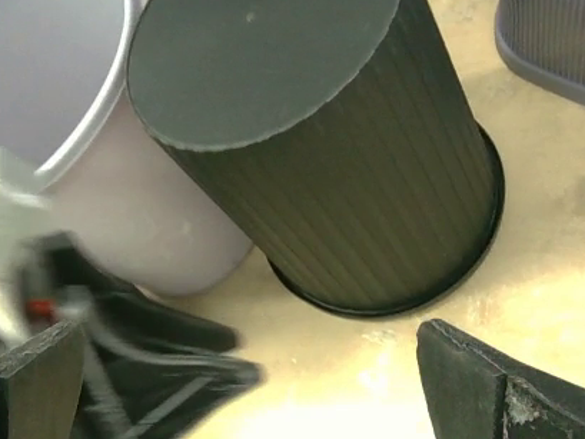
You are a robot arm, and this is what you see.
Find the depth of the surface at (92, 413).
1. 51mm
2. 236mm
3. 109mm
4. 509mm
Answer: 2
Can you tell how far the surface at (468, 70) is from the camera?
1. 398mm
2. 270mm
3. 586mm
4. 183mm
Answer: 3
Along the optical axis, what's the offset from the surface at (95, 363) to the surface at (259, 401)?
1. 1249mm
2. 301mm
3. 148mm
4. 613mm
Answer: 2
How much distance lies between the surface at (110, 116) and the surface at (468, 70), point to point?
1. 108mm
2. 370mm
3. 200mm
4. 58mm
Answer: 2
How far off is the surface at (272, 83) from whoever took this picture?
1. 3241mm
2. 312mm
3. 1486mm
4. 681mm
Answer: 2
